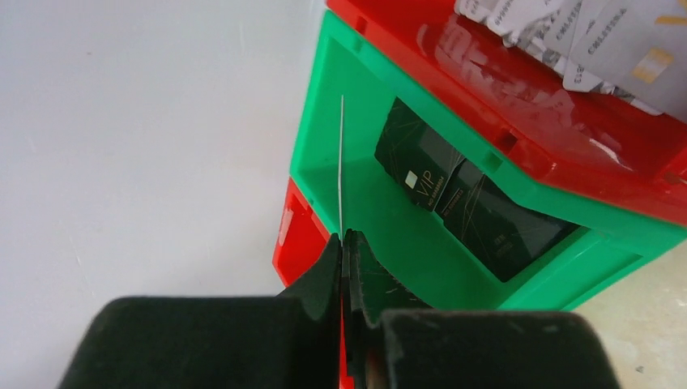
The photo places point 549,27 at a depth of 16 centimeters.
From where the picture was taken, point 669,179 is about 11 centimeters away.
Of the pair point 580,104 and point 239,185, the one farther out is point 239,185.
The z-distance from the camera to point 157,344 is 3 centimeters.
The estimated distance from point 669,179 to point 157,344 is 14 centimeters.
